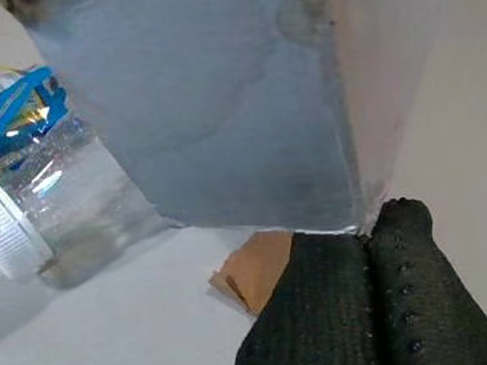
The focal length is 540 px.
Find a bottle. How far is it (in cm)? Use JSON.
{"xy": [56, 217], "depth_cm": 18.0}
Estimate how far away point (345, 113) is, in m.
0.067
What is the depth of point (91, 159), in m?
0.186
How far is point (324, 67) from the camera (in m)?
0.061
